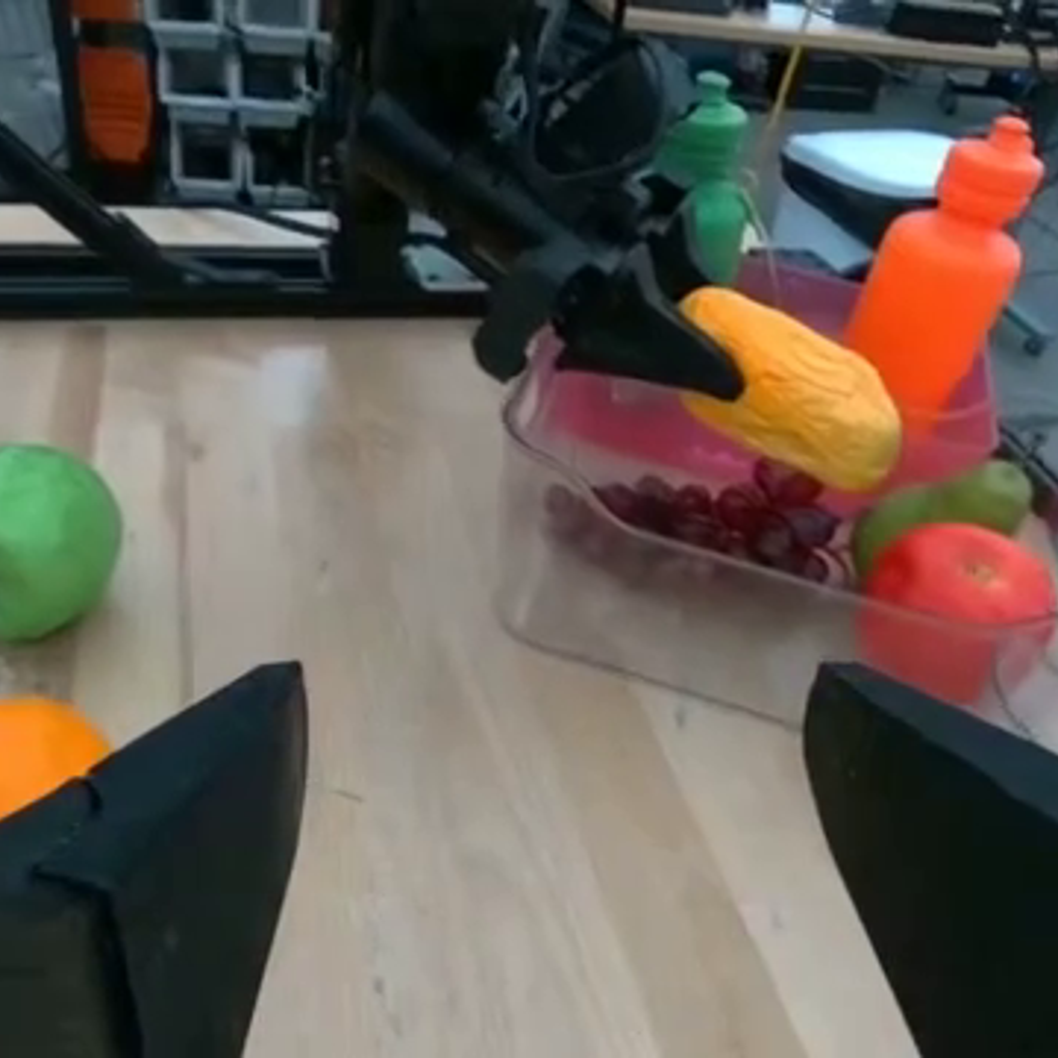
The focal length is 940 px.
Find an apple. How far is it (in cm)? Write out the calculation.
Position in the image: (16, 530)
Edges: (16, 445), (16, 639)
Span in pixels = 639 − 445 = 194 px
Real span ≈ 7.8 cm
Depth = focal length × real span ÷ span in pixels = 940 × 7.8 ÷ 194 = 37.8 cm
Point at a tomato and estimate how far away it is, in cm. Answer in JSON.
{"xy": [962, 630], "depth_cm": 35.1}
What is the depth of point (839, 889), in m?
0.35
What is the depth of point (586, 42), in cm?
37.8
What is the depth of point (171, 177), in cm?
242.0
